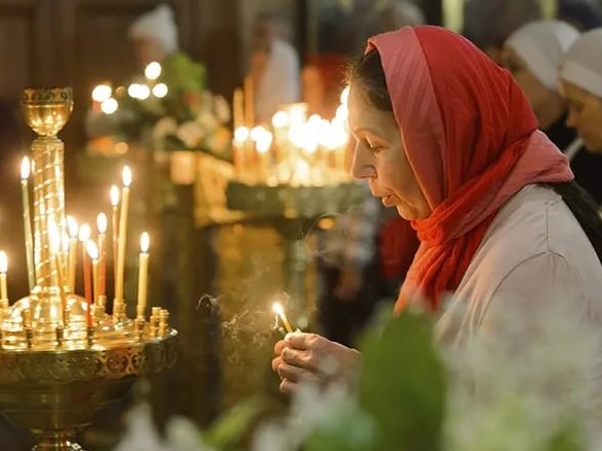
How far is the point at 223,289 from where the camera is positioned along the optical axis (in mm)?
9664

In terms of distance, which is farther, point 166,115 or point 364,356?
point 166,115

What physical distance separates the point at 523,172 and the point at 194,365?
239 inches

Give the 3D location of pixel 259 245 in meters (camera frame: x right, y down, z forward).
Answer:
(-0.17, 0.08, 9.81)

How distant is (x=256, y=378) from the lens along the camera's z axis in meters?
9.39

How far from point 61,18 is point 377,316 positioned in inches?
518

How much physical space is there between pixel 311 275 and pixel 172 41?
4.06 metres

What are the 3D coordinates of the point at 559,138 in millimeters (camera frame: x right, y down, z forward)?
(893, -301, 8523)

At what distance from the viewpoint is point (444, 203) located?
3.80m

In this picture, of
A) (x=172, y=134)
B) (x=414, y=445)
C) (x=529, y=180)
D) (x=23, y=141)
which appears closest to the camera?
(x=414, y=445)

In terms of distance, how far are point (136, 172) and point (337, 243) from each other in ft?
2.98

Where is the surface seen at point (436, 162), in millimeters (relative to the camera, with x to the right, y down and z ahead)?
(207, -97, 3759)

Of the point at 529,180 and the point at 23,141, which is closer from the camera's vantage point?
the point at 529,180

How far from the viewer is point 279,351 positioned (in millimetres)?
3699

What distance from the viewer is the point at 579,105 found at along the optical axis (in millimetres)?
8072

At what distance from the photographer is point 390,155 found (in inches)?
148

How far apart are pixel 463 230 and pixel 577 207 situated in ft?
0.61

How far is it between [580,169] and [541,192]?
438cm

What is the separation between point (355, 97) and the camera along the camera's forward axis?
12.4 ft

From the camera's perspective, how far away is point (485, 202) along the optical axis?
148 inches

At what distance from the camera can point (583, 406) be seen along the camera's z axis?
1.36m

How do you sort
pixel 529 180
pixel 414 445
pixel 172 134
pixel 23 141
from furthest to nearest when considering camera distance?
pixel 23 141, pixel 172 134, pixel 529 180, pixel 414 445

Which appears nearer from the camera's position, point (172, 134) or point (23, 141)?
point (172, 134)
